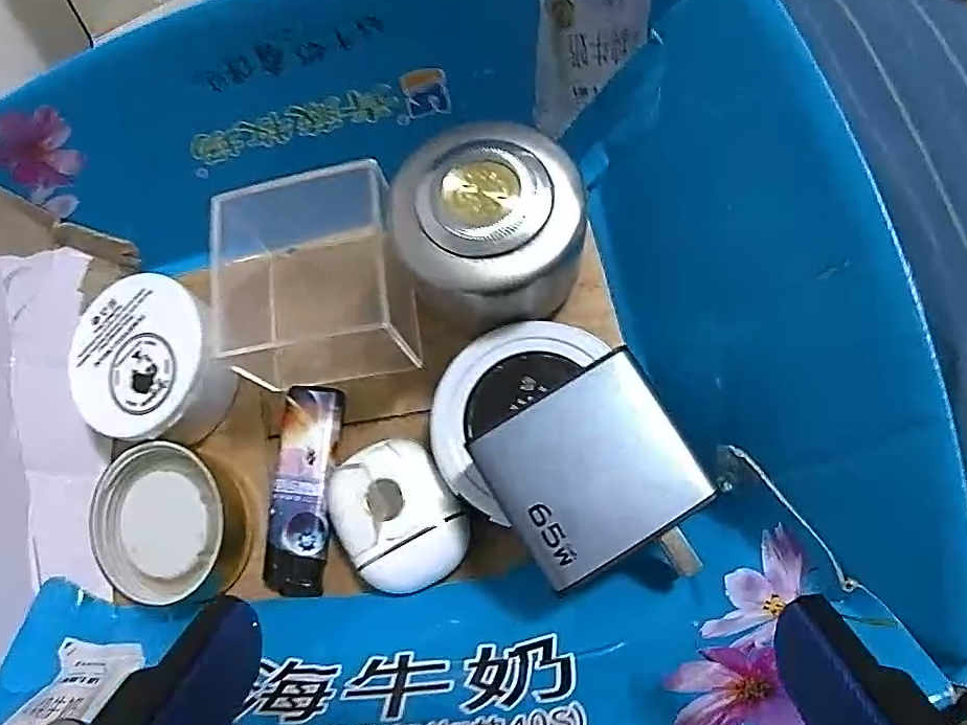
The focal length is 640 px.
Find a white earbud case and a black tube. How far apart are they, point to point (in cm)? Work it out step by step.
White earbud case: pixel (395, 512), depth ≈ 22.3 cm
Black tube: pixel (306, 485), depth ≈ 23.9 cm
Gap in the image plane ≈ 3.9 cm
Depth gap = 23.9 − 22.3 = 1.6 cm
Total distance = √(gap in the image plane² + depth gap²) = √(3.9² + 1.6²) = 4.2 cm
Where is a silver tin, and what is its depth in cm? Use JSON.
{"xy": [489, 220], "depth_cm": 20.5}
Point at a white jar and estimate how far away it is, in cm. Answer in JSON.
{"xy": [144, 356], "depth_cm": 21.8}
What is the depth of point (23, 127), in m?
0.18
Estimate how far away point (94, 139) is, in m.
0.20
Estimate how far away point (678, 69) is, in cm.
20.2
